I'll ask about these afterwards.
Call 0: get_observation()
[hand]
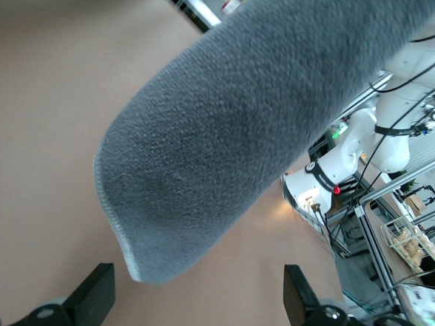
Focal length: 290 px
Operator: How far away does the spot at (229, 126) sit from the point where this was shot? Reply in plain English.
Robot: 15.1 centimeters or so.
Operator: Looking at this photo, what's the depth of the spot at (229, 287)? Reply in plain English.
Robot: The spot at (229, 287) sits about 55.9 centimeters away.
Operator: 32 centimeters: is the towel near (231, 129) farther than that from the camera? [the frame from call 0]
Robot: no
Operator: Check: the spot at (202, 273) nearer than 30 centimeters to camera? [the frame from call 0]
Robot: no
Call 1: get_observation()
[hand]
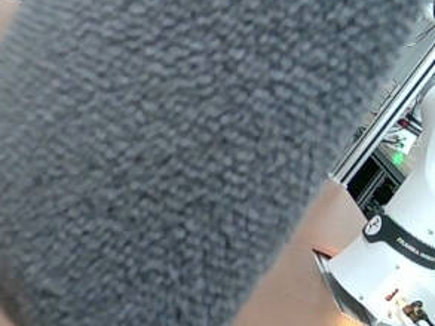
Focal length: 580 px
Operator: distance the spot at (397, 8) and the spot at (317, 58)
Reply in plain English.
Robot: About 1.3 centimeters apart.
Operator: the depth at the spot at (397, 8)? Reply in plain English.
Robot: 8.5 centimeters, roughly.
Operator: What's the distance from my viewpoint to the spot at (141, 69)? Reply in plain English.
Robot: Around 8.3 centimeters.
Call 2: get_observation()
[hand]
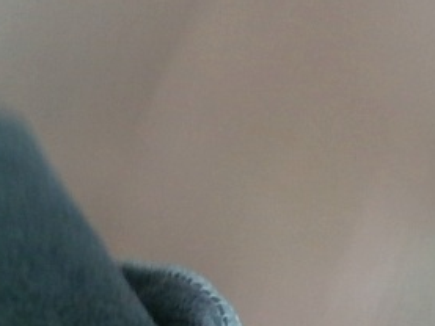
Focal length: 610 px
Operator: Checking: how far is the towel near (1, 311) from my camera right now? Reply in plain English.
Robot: It's roughly 12.6 centimeters from the lens.
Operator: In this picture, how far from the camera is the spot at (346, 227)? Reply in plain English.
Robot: About 45.4 centimeters from the camera.
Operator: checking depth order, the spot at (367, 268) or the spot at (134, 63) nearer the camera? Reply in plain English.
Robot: It looks like the spot at (134, 63) is nearer.
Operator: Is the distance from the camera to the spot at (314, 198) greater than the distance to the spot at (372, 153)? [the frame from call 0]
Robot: yes
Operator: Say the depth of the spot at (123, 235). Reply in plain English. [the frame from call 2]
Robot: Somewhere near 37.3 centimeters.
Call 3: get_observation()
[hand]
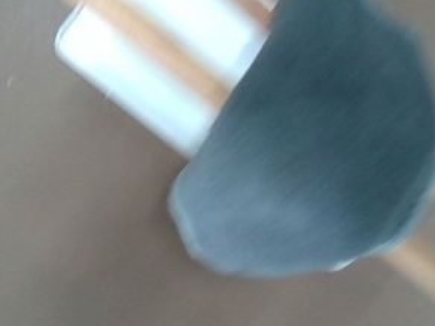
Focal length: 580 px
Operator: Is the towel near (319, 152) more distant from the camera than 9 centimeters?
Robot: yes
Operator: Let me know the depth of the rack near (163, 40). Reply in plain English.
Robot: I'd estimate 28.4 centimeters.
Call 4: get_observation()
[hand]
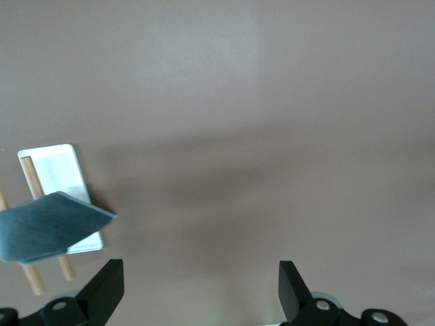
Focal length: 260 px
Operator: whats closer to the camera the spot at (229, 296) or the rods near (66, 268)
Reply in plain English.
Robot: Going with the rods near (66, 268).
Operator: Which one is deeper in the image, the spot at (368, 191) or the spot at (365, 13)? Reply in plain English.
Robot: The spot at (368, 191).
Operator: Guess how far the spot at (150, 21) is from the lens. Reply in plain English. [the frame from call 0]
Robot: 112.1 centimeters, roughly.
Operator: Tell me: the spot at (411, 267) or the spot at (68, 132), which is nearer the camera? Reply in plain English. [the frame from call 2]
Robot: It's the spot at (68, 132).
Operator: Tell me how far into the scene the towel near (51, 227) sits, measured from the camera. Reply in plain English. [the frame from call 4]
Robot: The depth is 46.9 centimeters.
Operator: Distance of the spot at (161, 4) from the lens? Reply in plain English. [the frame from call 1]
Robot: That's 8.3 centimeters.
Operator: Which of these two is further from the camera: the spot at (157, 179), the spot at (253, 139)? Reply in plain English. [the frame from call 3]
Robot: The spot at (157, 179) sits farther back.
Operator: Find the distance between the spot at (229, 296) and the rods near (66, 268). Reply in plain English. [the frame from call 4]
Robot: Around 36.8 centimeters.
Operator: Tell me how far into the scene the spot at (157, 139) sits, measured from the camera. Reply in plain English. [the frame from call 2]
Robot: That's 37.8 centimeters.
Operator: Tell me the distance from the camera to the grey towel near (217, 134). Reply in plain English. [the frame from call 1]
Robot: 8.3 centimeters.
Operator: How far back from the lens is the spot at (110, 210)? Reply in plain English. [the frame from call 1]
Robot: About 8.4 centimeters from the camera.
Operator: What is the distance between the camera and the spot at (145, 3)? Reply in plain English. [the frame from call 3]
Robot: 33.3 centimeters, roughly.
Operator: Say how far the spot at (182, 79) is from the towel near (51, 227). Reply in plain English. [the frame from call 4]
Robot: The distance is about 35.8 centimeters.
